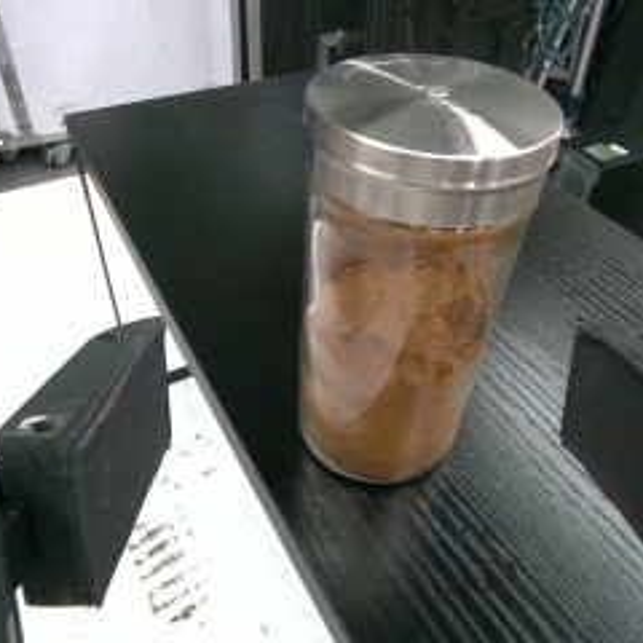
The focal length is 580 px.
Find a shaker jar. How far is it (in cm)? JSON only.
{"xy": [432, 127], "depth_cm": 10.1}
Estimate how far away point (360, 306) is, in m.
0.121
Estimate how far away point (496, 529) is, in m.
0.153
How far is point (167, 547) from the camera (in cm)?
36.7
